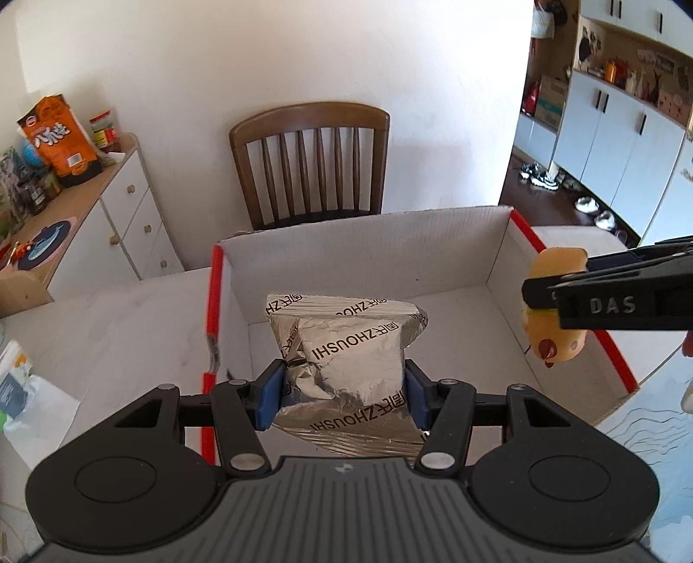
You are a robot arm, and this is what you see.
The depth at pixel column 541, row 213 is 179.1 centimetres.
The depth at pixel column 521, row 175 is 208.5 centimetres.
The depth at pixel column 518, row 183 is 204.6 centimetres.
The depth at pixel column 406, row 176 is 103.9 centimetres.
